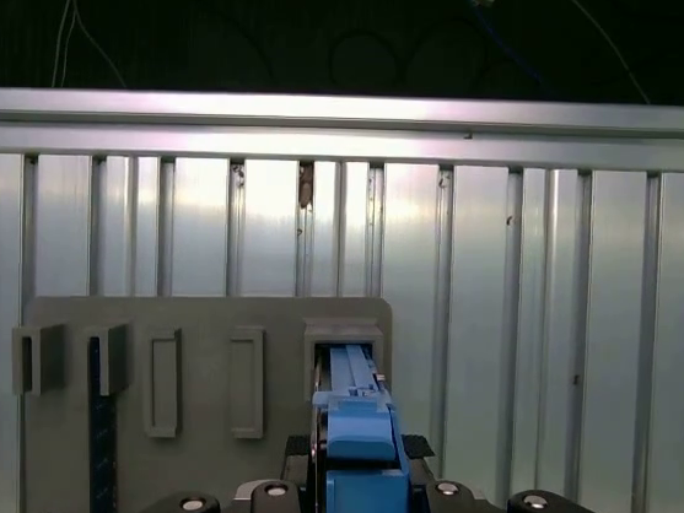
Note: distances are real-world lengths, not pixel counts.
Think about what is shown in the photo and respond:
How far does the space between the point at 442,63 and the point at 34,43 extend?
3.070 ft

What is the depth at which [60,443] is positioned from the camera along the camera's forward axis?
26.7cm

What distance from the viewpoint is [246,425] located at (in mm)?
261

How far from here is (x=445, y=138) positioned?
28.4cm

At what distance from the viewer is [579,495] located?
11.20 inches

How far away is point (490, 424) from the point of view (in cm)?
28.4

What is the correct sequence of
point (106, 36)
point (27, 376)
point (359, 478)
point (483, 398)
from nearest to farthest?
point (359, 478) < point (27, 376) < point (483, 398) < point (106, 36)

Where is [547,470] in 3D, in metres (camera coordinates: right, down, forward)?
(0.120, 0.125, 0.284)

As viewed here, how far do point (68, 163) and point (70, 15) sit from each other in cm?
107.5

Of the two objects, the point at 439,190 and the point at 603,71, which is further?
the point at 603,71

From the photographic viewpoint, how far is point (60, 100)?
0.275m

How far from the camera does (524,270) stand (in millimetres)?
285

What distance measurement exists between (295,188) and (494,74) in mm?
981

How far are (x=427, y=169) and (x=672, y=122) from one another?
14.1 cm

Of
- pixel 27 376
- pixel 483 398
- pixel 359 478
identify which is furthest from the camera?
pixel 483 398

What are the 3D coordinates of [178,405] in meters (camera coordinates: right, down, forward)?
(-0.090, 0.083, 0.263)

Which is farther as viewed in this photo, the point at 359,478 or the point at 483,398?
the point at 483,398

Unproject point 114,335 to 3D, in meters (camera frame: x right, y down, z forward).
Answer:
(-0.120, 0.042, 0.251)

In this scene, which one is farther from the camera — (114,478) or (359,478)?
(114,478)

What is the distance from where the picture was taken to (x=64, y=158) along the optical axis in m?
0.276

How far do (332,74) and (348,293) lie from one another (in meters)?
0.927

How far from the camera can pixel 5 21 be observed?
3.607 ft

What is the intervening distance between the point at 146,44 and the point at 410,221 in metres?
1.059
